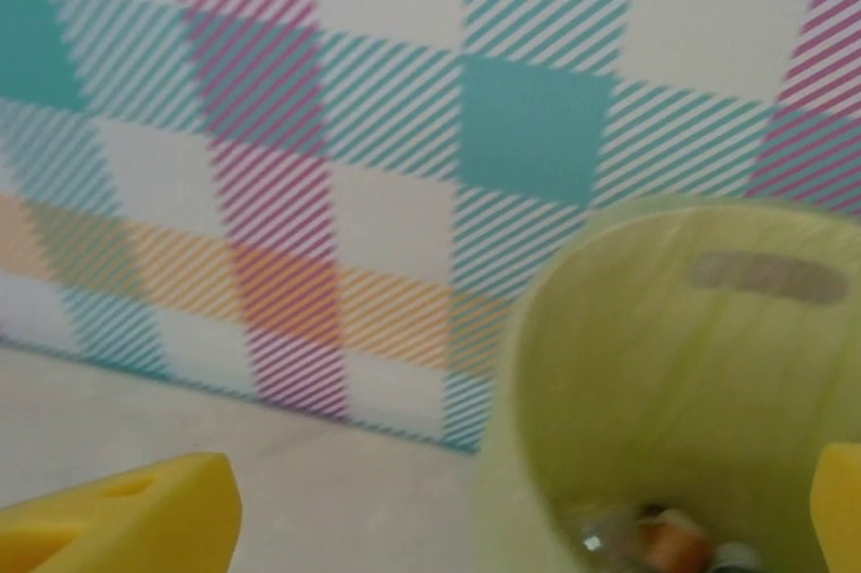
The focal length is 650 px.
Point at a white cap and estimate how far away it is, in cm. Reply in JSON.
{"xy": [735, 555], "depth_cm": 44.2}
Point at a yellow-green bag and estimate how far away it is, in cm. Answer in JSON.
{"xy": [705, 342], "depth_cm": 38.0}
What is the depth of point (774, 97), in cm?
34.7
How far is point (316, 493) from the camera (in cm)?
50.6
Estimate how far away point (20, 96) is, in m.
0.45
